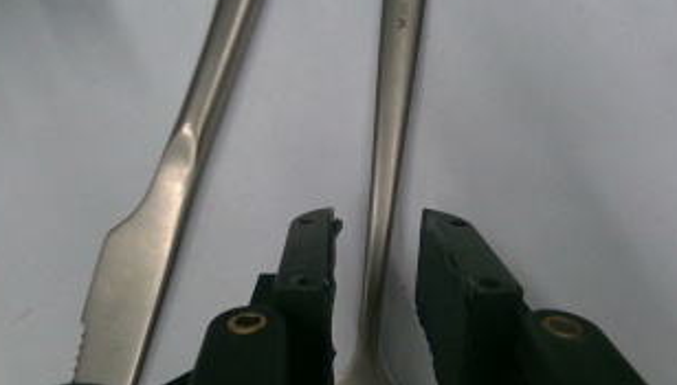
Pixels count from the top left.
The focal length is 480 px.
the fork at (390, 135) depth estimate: 134 mm.
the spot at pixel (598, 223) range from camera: 125 mm.
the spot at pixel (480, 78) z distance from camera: 136 mm.
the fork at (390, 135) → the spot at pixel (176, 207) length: 63 mm.
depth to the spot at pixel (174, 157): 135 mm.
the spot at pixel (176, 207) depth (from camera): 132 mm.
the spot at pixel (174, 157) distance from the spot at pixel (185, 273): 33 mm.
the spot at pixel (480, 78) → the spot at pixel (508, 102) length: 10 mm.
